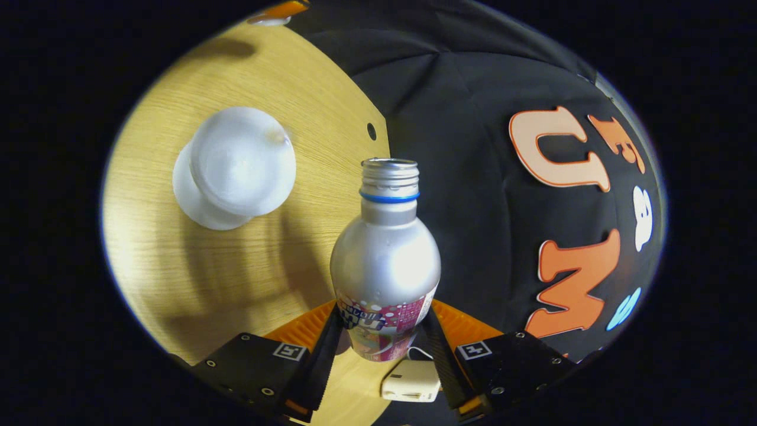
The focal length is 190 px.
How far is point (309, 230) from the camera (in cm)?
21.8
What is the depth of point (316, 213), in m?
0.23
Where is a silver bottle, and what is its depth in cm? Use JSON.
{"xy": [385, 255], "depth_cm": 8.2}
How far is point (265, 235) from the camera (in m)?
0.17
